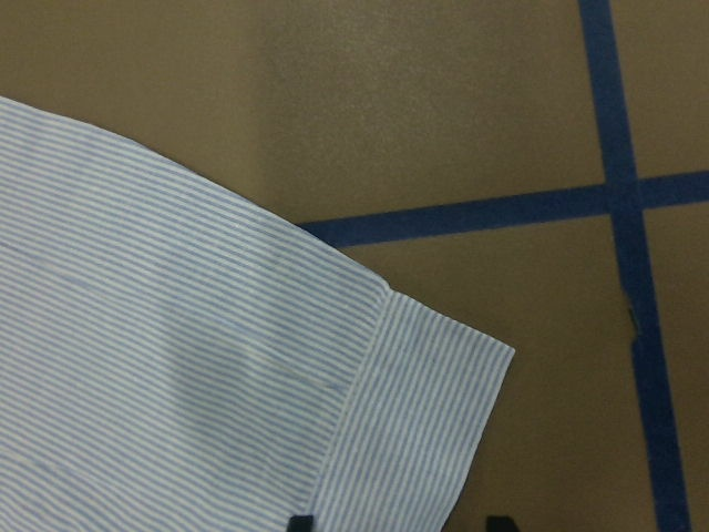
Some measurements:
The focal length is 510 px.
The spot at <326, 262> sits 6.7 inches from the camera.
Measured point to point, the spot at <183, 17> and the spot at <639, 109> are 6.3 inches apart.
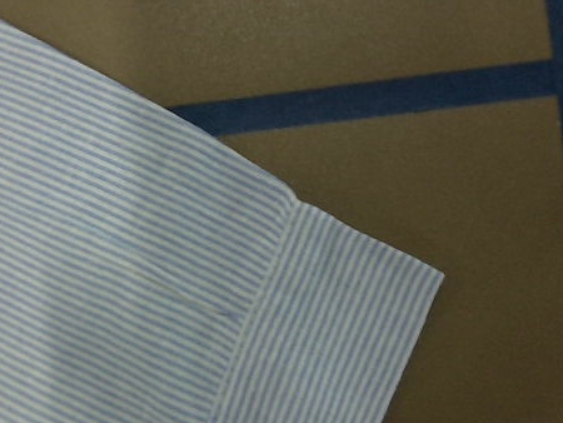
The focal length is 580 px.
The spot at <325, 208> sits 6.3 inches from the camera.
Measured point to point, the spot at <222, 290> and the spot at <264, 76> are 2.4 inches apart.
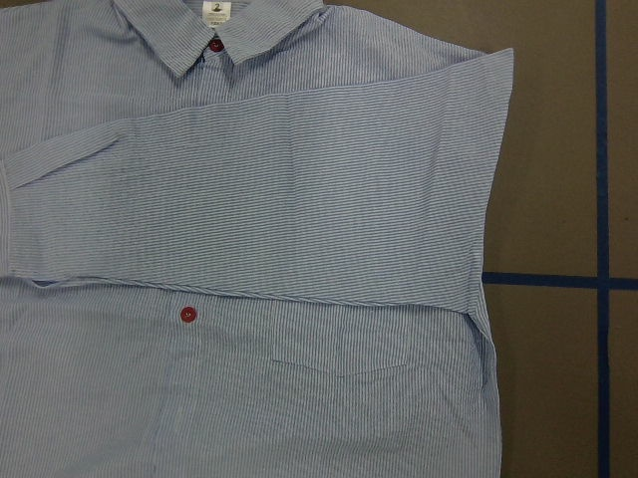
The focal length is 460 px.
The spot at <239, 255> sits 15.5 inches from the camera.
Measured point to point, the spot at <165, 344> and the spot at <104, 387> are 2.4 inches apart.
